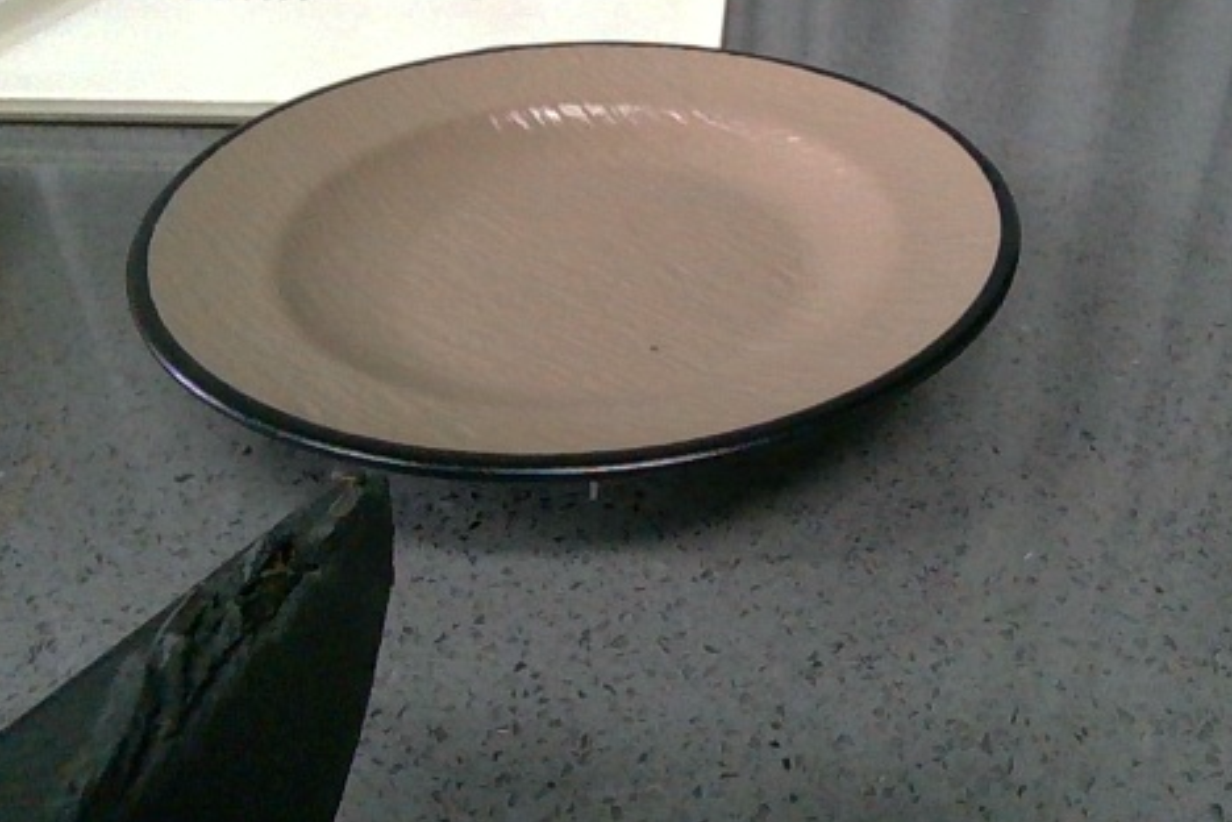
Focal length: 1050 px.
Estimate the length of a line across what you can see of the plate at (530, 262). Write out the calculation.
Actual span ≈ 21.3 cm
Edges: (129, 279), (1018, 239)
Apparent span = √((1018 - 129)² + (279 - 239)²) = 890 px
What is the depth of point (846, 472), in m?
0.256
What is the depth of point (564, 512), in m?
0.243
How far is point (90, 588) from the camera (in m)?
0.225
